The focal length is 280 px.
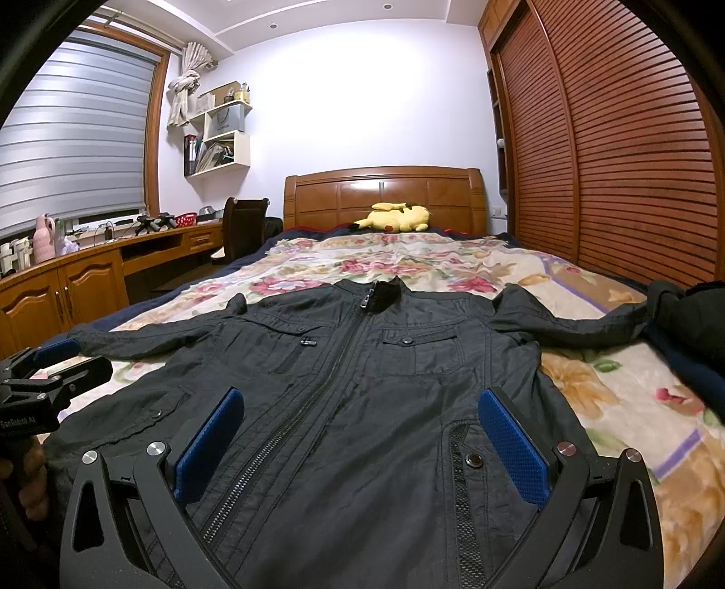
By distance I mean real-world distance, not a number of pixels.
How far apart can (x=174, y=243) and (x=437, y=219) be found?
66.38 inches

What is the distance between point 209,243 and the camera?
165.2 cm

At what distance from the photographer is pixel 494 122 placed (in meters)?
1.686

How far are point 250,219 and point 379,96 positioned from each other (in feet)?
4.405

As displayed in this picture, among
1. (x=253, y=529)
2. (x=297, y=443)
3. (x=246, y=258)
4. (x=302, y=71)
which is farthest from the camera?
(x=302, y=71)

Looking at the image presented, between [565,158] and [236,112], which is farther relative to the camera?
[236,112]

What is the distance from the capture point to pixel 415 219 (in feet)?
5.476

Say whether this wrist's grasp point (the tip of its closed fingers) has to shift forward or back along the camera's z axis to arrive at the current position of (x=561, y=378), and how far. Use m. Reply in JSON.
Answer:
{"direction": "forward", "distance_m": 0.141}

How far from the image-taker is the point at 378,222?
1688mm

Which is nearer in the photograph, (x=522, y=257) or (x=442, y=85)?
(x=522, y=257)

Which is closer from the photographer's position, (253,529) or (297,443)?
(253,529)

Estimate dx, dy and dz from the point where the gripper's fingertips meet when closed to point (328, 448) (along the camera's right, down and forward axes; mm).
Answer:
(-28, 81, 68)

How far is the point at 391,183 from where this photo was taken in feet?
6.093

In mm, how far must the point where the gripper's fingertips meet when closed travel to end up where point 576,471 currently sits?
98

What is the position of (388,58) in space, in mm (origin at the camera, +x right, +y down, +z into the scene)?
(196, -1852, 1654)

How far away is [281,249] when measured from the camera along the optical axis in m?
1.506

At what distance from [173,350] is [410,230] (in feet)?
4.891

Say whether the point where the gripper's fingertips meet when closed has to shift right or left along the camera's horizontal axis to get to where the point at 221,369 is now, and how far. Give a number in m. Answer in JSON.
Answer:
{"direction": "left", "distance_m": 0.186}

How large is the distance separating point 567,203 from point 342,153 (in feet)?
5.145

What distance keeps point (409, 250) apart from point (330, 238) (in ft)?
1.916

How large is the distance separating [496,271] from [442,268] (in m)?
0.193

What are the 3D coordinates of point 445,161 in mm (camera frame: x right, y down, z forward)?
(590, -959, 1823)

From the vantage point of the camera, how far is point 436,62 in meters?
1.607

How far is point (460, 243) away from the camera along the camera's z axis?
1.420 metres

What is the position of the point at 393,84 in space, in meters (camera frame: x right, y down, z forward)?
(0.231, -1.596, 1.719)

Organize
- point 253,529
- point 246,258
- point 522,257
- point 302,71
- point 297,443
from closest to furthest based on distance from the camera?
point 253,529 < point 297,443 < point 522,257 < point 246,258 < point 302,71

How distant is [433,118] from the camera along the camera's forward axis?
1.757 metres
